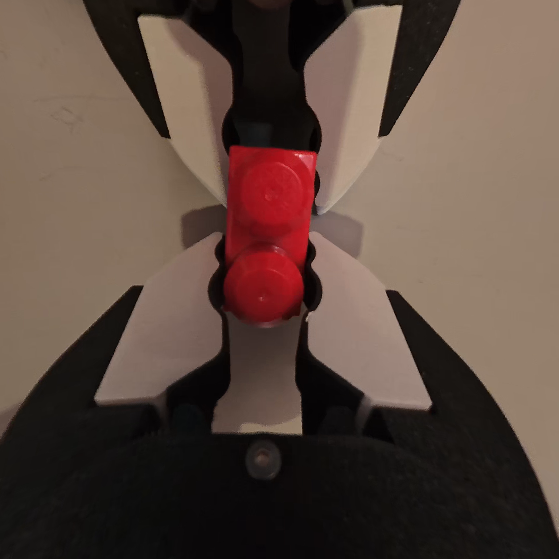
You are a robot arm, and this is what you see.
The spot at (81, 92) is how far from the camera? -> Roughly 5.9 inches.
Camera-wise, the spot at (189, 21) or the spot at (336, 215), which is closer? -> The spot at (189, 21).
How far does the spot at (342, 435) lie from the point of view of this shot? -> Roughly 2.3 inches.
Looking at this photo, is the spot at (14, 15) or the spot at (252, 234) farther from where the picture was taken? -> The spot at (14, 15).
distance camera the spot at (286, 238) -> Roughly 4.3 inches.
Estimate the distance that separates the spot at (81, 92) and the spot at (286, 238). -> Roughly 5.9 inches.
